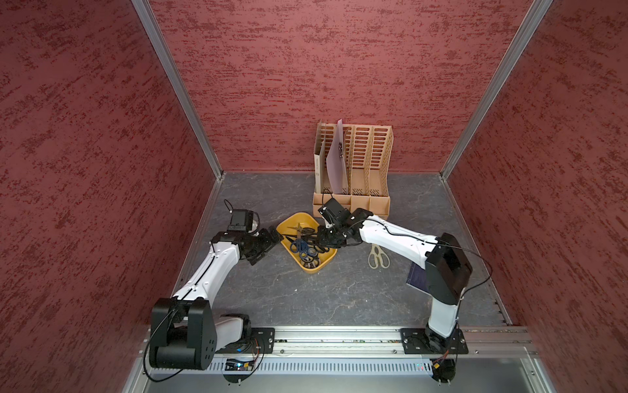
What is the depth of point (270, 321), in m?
0.794
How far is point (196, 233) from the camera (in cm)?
106.4
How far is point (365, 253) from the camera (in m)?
0.953
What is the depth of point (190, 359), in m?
0.408
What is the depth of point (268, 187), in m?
1.175
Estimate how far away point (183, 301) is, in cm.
43.1
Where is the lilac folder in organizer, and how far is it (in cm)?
(338, 180), 109.9 cm
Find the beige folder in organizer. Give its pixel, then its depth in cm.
(318, 180), 96.3 cm
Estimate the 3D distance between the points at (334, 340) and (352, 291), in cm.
16.3
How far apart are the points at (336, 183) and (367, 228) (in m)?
0.521
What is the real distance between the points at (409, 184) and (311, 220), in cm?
55.0
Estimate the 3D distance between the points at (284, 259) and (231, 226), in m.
0.323
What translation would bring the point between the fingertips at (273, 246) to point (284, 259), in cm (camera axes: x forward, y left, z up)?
6.5, -2.8, -6.6
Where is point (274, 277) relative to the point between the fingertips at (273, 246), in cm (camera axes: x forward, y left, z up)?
2.1, 0.2, -12.1
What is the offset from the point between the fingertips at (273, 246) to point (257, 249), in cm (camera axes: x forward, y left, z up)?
-12.7, 2.5, 2.0
